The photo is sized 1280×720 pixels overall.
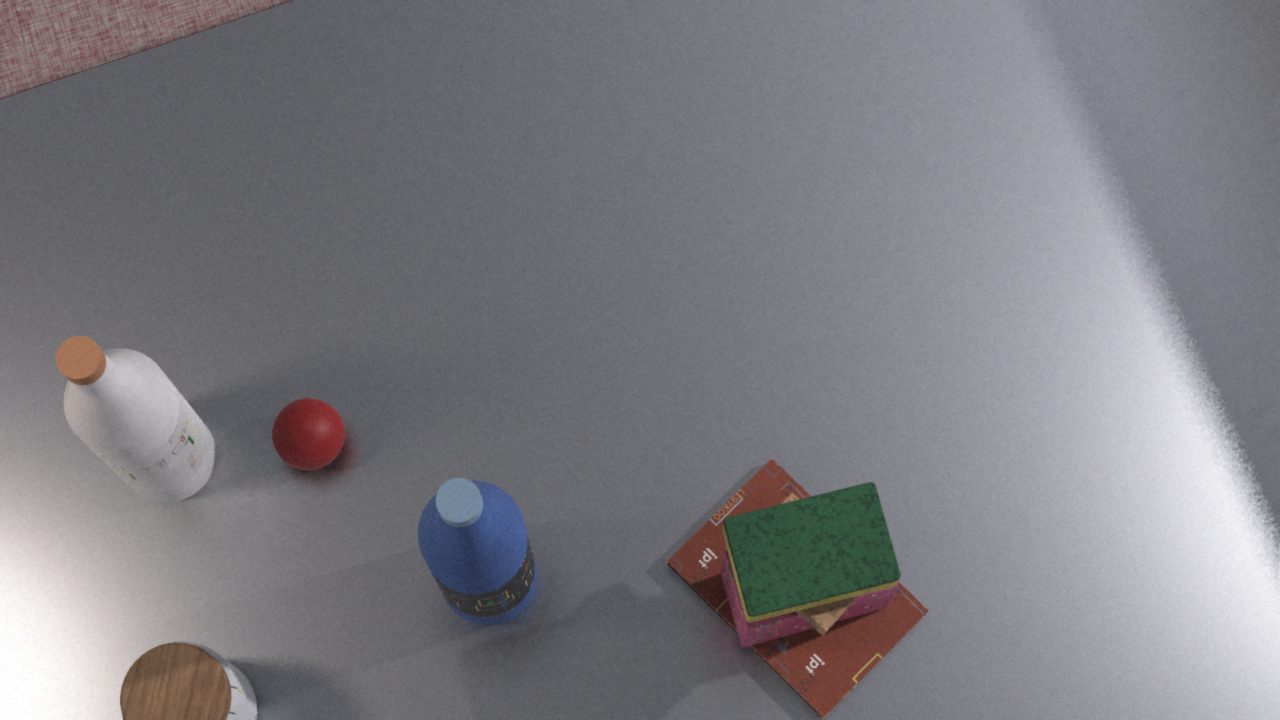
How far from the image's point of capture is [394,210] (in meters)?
1.89

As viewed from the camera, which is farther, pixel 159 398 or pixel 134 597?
pixel 134 597

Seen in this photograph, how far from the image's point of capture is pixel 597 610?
180.0 cm

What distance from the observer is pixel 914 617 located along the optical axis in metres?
1.78

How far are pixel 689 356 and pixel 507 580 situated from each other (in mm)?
293

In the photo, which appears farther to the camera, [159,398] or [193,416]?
[193,416]

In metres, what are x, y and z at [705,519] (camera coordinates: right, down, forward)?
(0.052, 0.126, 1.818)

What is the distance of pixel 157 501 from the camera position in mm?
1821

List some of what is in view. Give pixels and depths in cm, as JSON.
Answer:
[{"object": "bottle", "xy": [135, 420], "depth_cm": 162.7}]

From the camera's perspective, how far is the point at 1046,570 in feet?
5.93

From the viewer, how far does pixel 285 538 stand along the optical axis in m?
1.81

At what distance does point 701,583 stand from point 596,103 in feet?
1.36

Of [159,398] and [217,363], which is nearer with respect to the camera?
[159,398]

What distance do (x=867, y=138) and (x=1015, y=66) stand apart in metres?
0.14

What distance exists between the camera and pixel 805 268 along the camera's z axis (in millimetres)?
1872

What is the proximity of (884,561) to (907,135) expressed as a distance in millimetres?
425

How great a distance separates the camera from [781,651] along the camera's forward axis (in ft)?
5.82

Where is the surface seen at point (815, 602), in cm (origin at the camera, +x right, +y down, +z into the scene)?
(12.5, 17.3, 164.0)
